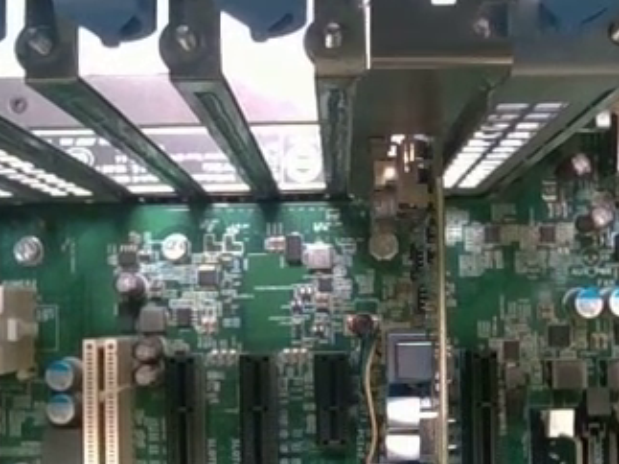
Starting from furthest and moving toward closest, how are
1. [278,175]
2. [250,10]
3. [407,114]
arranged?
[278,175], [407,114], [250,10]

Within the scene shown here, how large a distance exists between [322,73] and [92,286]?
0.130 metres

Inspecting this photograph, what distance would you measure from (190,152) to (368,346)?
0.079 meters

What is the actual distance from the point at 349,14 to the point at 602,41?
0.036m

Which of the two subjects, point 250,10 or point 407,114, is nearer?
point 250,10

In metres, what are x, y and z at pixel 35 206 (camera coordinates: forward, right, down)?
(0.218, -0.078, -0.007)

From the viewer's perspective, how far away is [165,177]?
19.0 centimetres

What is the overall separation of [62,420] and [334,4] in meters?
0.147

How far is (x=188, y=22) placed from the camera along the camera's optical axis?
0.107 meters

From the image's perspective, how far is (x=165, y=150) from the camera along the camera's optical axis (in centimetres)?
16.0

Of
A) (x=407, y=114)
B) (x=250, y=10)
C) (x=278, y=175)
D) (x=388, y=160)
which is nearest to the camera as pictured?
(x=250, y=10)

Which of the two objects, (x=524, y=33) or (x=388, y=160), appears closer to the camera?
(x=524, y=33)

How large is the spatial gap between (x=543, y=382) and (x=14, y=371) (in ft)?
0.476

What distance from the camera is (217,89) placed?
0.114 m

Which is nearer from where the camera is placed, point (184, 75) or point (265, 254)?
point (184, 75)

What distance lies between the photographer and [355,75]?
10.9 centimetres

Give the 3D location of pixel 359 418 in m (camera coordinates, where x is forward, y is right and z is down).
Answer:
(0.209, 0.014, 0.053)

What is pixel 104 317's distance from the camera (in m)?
0.215

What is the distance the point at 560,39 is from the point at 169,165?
3.81 inches

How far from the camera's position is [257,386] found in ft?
0.686

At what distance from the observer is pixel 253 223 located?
216 mm

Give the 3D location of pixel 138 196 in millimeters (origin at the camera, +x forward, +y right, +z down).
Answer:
(211, -47, -9)

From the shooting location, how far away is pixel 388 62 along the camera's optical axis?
0.107 metres
